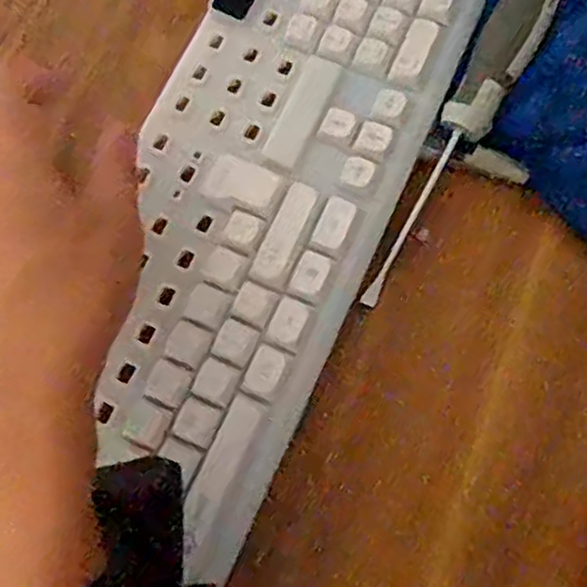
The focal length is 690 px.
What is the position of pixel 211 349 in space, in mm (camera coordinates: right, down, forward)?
(-36, 25, 309)

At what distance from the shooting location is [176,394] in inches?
12.03

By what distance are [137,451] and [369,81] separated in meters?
0.200

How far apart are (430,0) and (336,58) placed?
55 millimetres

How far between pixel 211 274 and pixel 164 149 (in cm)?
6.9

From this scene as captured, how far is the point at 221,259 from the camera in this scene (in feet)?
1.038

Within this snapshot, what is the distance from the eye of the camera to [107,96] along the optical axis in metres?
0.345

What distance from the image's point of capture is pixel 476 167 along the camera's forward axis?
334 millimetres

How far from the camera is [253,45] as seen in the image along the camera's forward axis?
1.114ft

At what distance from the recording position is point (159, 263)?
0.318 m

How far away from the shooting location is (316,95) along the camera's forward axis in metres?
0.328

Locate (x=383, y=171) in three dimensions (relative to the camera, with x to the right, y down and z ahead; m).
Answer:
(0.042, -0.057, 0.319)

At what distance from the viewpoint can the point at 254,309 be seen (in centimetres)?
31.0

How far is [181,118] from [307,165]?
69 mm

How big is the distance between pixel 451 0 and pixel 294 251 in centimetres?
14.9

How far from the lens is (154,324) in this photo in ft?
1.028

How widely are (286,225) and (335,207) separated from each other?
0.079 feet

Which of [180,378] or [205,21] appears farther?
[205,21]

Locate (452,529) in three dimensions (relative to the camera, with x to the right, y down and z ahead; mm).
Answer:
(68, 101, 303)
